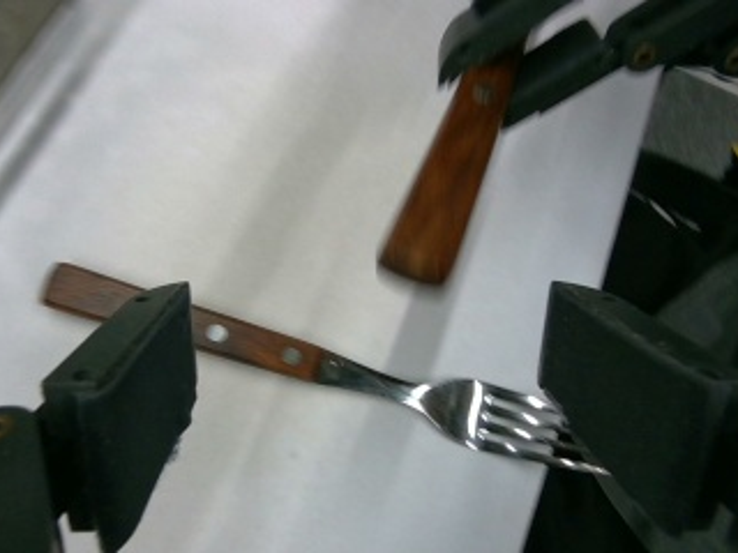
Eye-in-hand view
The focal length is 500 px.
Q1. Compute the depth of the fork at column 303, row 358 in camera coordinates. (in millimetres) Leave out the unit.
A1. 171

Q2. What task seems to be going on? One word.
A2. Grasping

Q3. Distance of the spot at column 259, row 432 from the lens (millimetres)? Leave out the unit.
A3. 172

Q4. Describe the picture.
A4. A fork with a brown wooden handle lies on a white surface between dark gripper fingers, while another dark gripper holds a second brown wooden handle above it.

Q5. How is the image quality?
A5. The picture is somewhat blurry, with soft, fairly even light on the white surface.

